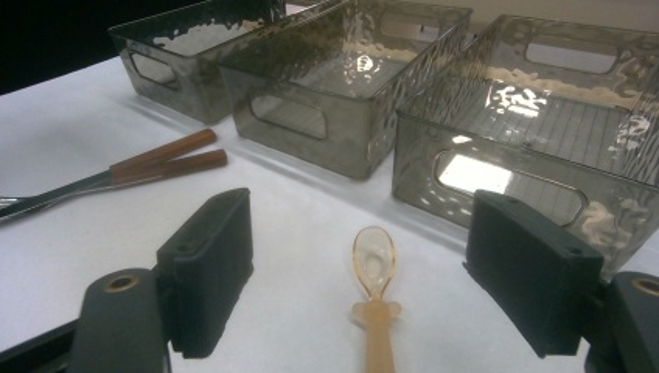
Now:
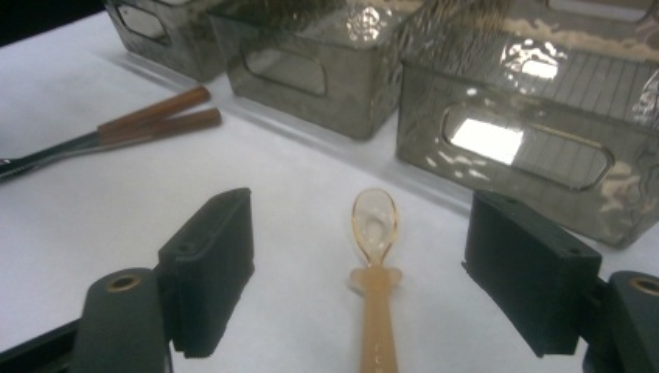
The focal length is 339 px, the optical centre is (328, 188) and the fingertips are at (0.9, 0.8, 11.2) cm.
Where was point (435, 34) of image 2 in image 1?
[426, 84]
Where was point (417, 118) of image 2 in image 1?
[410, 160]
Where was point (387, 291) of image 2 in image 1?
[388, 324]
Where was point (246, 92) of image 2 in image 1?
[250, 134]
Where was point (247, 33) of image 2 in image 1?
[254, 82]
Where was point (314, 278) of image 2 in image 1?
[318, 312]
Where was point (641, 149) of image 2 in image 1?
[612, 192]
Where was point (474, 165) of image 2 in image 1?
[465, 204]
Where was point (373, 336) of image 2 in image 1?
[375, 368]
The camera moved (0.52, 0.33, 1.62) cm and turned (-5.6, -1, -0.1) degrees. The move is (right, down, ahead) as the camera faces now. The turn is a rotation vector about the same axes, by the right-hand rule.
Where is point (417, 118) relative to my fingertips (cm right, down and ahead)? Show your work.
In image 1: (410, 160)
Lens distortion: small
Corrected for the turn = (410, 160) rotated by (5.6, 1, 0.1) degrees = (417, 126)
Shift in y = 126 − 118 = 8 px, too small to triangulate
Estimated depth ≈ 21.6 cm
Right of the camera = (x − centre x) × depth ÷ focal length = (417 − 328) × 21.6 ÷ 339 = 5.7 cm
Down from the camera = (y − centre y) × depth ÷ focal length = (118 − 188) × 21.6 ÷ 339 = -4.5 cm
Offset = (right, down, depth) − fingertips = (5.7, -4.5, 21.6) − (0.9, 0.8, 11.2) = (4.8, -5.3, 10.4) cm
Between the fingers? no
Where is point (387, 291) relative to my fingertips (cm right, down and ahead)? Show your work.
In image 1: (388, 324)
Lens distortion: small
Corrected for the turn = (388, 324) rotated by (5.6, 1, 0.1) degrees = (392, 287)
Shift in x = 392 − 387 = 5 px, too small to triangulate
Estimated depth ≈ 17.4 cm
Right of the camera = (x − centre x) × depth ÷ focal length = (387 − 328) × 17.4 ÷ 339 = 3.0 cm
Down from the camera = (y − centre y) × depth ÷ focal length = (291 − 188) × 17.4 ÷ 339 = 5.3 cm
Offset = (right, down, depth) − fingertips = (3.0, 5.3, 17.4) − (0.9, 0.8, 11.2) = (2.1, 4.5, 6.2) cm
Between the fingers? no
